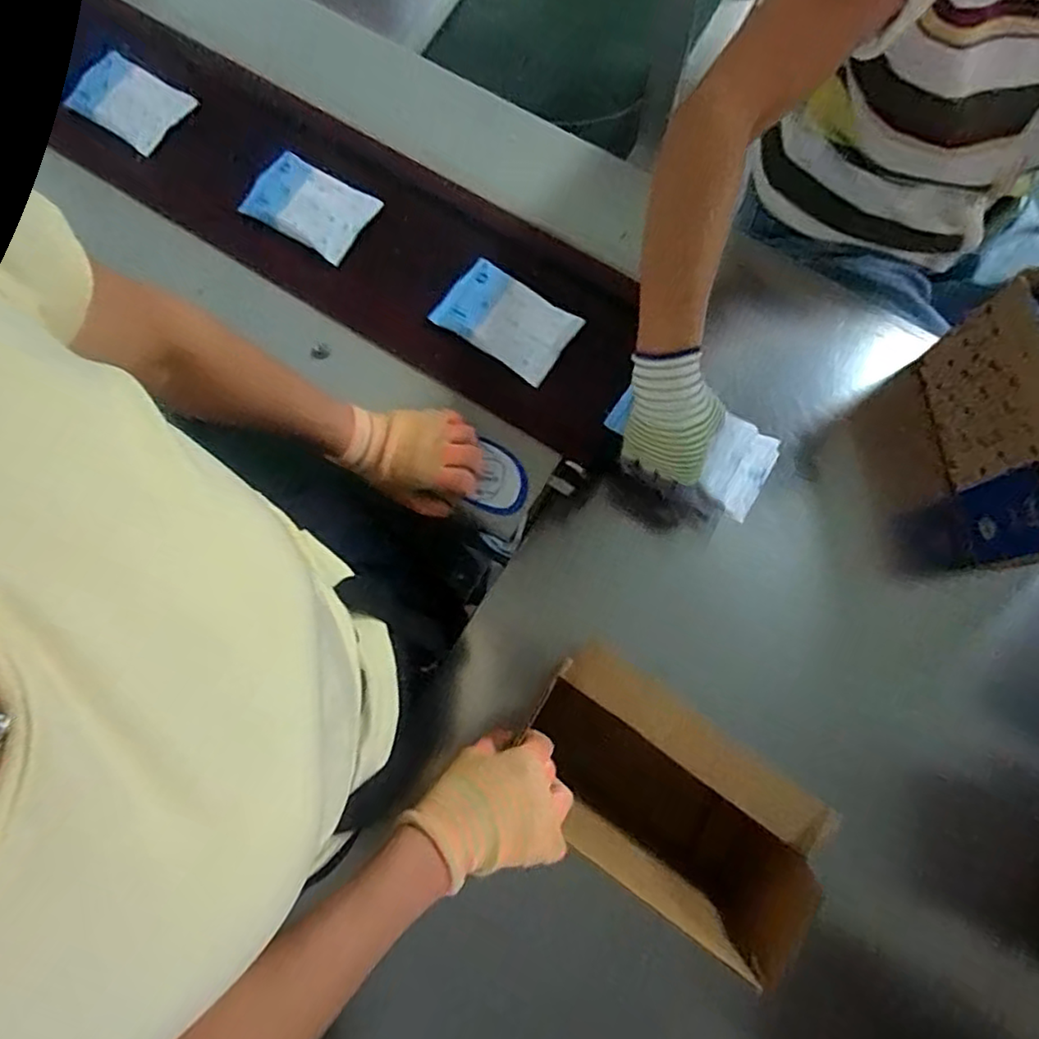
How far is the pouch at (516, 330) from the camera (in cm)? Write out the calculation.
Opposite edges: (451, 286), (560, 356)
Real span: about 13.3 cm
Span in pixels = sqrt((560 - 451)^2 + (356 - 286)^2) = 130 px
Focal length: about 660 px
Distance from the camera = focal length * real span / span in pixels = 660 * 13.3 / 130 = 67.5 cm
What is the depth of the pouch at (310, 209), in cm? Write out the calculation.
Opposite edges: (257, 176), (360, 234)
Real span: about 12.7 cm
Span in pixels = sqrt((360 - 257)^2 + (234 - 176)^2) = 118 px
Distance from the camera = focal length * real span / span in pixels = 660 * 12.7 / 118 = 71.0 cm
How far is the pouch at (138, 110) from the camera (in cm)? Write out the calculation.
Opposite edges: (84, 72), (172, 129)
Real span: about 11.7 cm
Span in pixels = sqrt((172 - 84)^2 + (129 - 72)^2) = 105 px
Distance from the camera = focal length * real span / span in pixels = 660 * 11.7 / 105 = 73.5 cm
